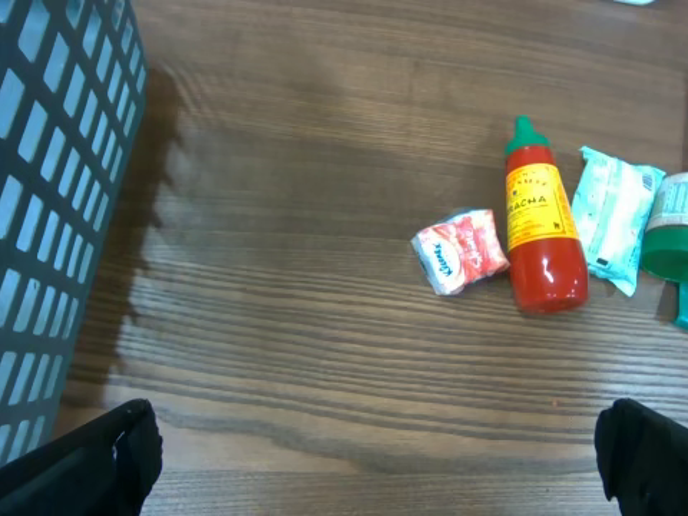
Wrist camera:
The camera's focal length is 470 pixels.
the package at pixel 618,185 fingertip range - 40.9 cm.
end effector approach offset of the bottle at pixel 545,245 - 26.7 cm.
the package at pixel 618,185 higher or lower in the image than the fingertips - Higher.
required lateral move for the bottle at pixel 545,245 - Right.
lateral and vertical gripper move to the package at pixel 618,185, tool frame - Right 21.5 cm / down 5.5 cm.
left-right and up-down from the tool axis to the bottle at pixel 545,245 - Right 12.7 cm / down 8.1 cm.
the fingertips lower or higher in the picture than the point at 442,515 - Higher.
